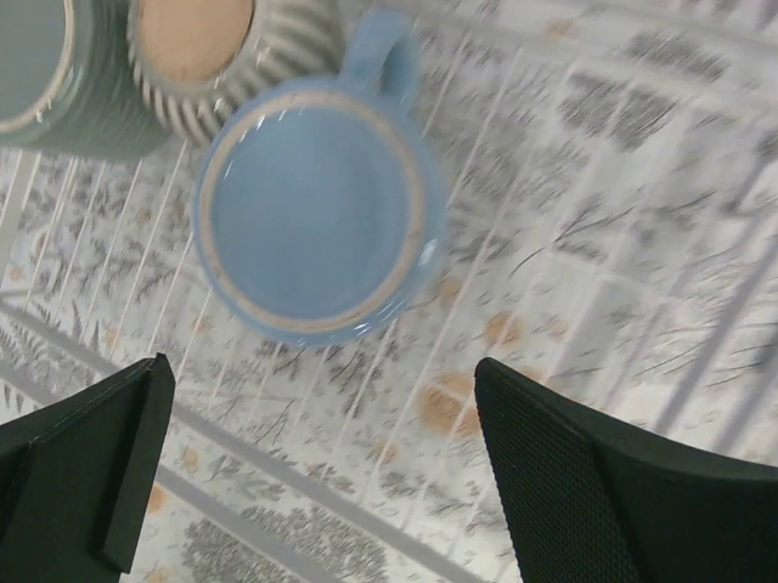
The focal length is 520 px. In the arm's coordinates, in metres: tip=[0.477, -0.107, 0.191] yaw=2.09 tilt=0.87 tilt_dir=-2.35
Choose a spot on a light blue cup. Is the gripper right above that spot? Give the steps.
Light blue cup: at (320, 194)
Spot straight below the gripper: (361, 342)
Offset right in the image ≈ -0.015 m
Offset up in the image ≈ 0.055 m
Image right, in the arm's axes = (cos(yaw), sin(yaw)) = (cos(2.09), sin(2.09)) = (-0.496, 0.868)
Image up, in the arm's axes = (-sin(yaw), cos(yaw)) = (-0.868, -0.496)
Move = offset right × image right + offset up × image up = -0.015 × (-0.496, 0.868) + 0.055 × (-0.868, -0.496) = (-0.040, -0.040) m
Target = tip + move = (0.477, -0.107) + (-0.040, -0.040) = (0.437, -0.147) m
Distance to move = √((-0.040)² + (-0.040)²) = 0.057 m
Lined up (within 0.02 m)? 0.057 ≥ 0.02, so no
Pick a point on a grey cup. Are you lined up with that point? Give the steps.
Grey cup: at (30, 57)
Spot straight below the gripper: (361, 342)
Offset right in the image ≈ -0.157 m
Offset up in the image ≈ 0.124 m
Image right, in the arm's axes = (cos(yaw), sin(yaw)) = (cos(2.09), sin(2.09)) = (-0.496, 0.868)
Image up, in the arm's axes = (-sin(yaw), cos(yaw)) = (-0.868, -0.496)
Move = offset right × image right + offset up × image up = -0.157 × (-0.496, 0.868) + 0.124 × (-0.868, -0.496) = (-0.030, -0.198) m
Target = tip + move = (0.477, -0.107) + (-0.030, -0.198) = (0.447, -0.305) m
Distance to move = √((-0.030)² + (-0.198)²) = 0.200 m
Lined up (within 0.02 m)? 0.200 ≥ 0.02, so no
